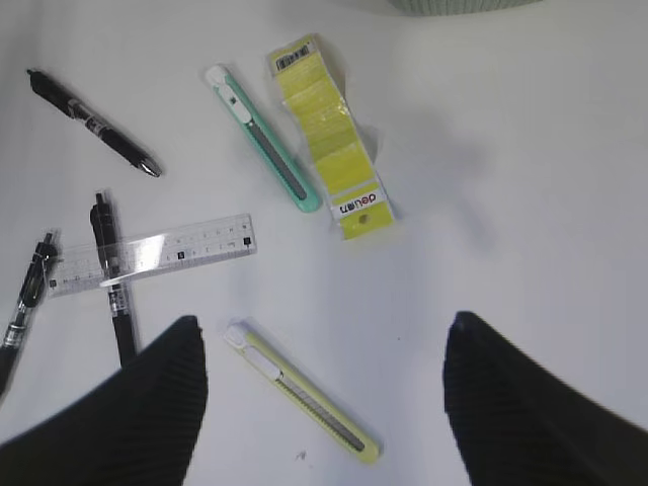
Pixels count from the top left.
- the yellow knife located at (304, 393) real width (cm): 1.7
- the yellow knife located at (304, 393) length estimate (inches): 5.1
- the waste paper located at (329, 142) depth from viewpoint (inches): 13.3
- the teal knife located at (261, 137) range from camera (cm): 35.0
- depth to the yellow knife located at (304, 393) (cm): 33.1
